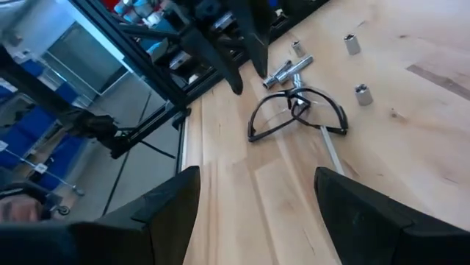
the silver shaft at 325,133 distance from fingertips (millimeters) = 203
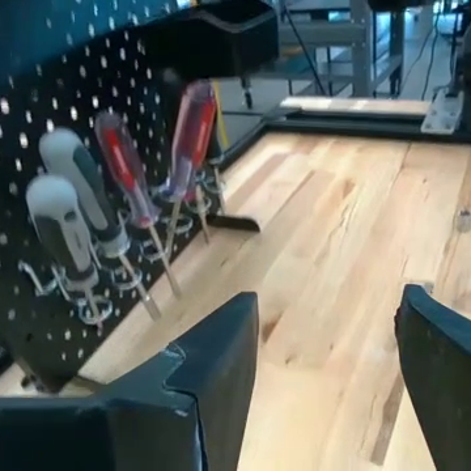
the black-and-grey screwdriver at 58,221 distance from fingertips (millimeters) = 236
